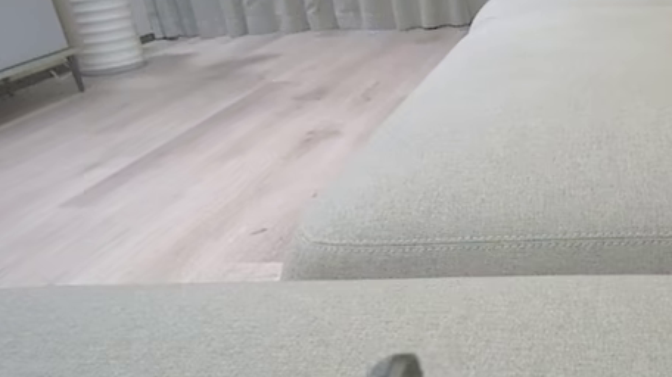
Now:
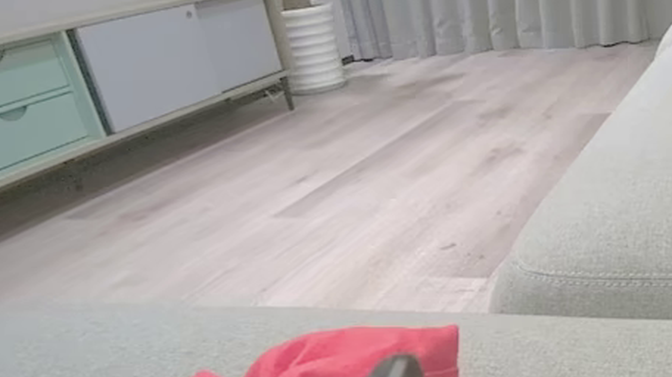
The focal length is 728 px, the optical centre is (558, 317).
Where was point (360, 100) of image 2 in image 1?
[161, 81]
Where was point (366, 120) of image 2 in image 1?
[168, 102]
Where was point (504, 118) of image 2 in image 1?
[321, 100]
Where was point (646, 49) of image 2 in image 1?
[463, 31]
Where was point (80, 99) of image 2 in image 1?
out of view
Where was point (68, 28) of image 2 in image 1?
out of view
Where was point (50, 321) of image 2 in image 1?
out of view
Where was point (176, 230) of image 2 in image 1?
out of view
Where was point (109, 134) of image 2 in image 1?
out of view
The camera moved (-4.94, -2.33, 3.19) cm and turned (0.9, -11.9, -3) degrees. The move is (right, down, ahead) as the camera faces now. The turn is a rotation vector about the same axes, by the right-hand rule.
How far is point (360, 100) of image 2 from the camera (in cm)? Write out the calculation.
Same point in image 1: (161, 81)
Lens distortion: small
Without the rotation = (161, 81) rotated by (-0.9, 11.9, 3) degrees = (352, 97)
Shift in x = 352 - 360 = -8 px, too small to triangulate
Depth: about 299.6 cm
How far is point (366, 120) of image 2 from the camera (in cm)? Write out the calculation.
Same point in image 1: (168, 102)
Lens distortion: small
Without the rotation = (168, 102) rotated by (-0.9, 11.9, 3) degrees = (357, 116)
Shift in x = 357 - 366 = -9 px, too small to triangulate
Depth: about 268.8 cm
